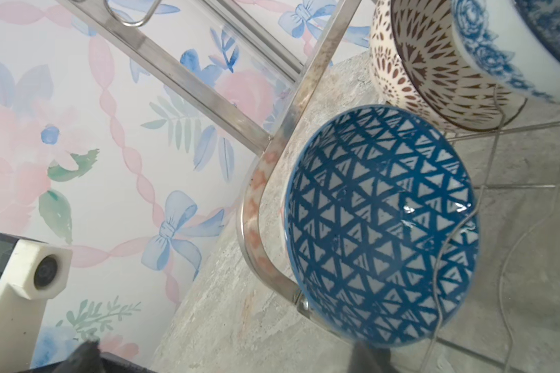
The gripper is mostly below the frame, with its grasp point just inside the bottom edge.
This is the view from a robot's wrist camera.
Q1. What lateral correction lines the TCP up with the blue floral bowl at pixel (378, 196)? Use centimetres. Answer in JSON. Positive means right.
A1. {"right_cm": 8.8}

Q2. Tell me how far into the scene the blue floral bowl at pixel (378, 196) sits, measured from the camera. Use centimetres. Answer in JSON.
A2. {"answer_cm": 20.6}

